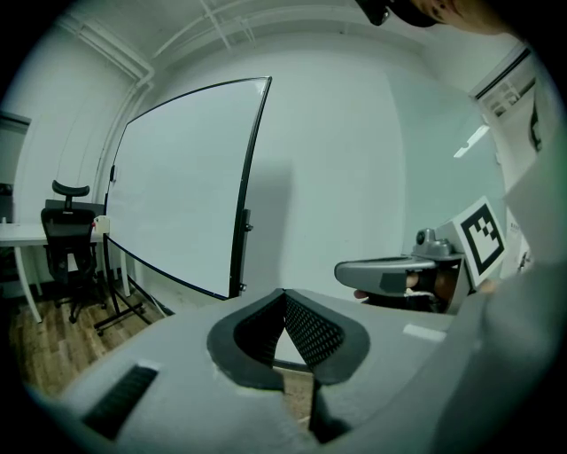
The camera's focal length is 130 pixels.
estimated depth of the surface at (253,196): 31.2 inches.
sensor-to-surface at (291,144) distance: 29.7 inches.
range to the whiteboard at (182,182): 17.0 inches.
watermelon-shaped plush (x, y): Not in the image.
